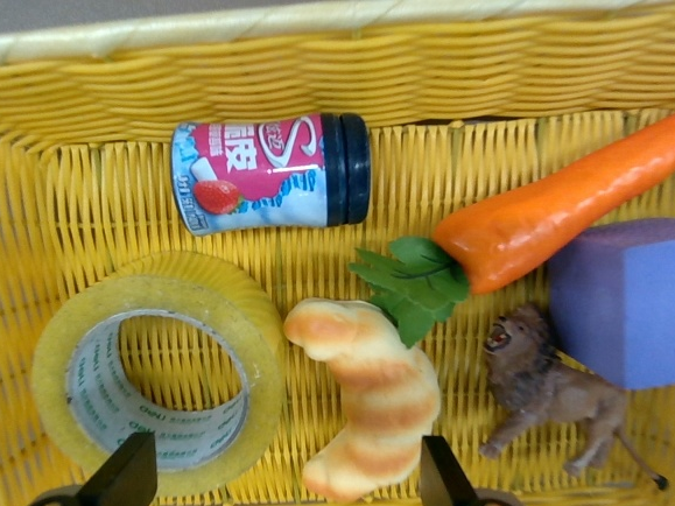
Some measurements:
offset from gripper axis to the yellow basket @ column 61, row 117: 10 centimetres left, 13 centimetres up
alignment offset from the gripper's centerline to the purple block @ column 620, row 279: 13 centimetres right, 6 centimetres up
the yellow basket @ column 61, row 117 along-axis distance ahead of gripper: 4 centimetres
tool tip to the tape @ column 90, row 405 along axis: 5 centimetres
